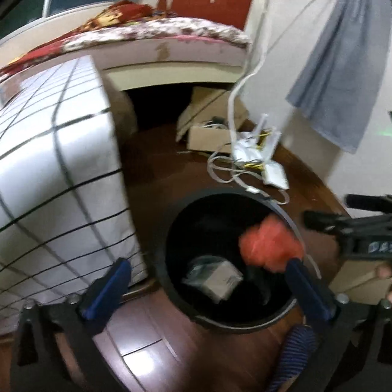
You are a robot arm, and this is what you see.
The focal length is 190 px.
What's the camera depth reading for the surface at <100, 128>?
about 8.3 cm
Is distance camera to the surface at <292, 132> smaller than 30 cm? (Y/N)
N
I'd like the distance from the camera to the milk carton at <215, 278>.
about 33.6 cm
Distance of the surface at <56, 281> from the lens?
about 13.9 cm
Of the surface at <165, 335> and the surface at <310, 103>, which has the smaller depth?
the surface at <165, 335>
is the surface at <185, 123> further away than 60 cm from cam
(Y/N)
Y
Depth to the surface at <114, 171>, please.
about 10.2 cm
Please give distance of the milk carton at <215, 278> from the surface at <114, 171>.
about 30.6 cm
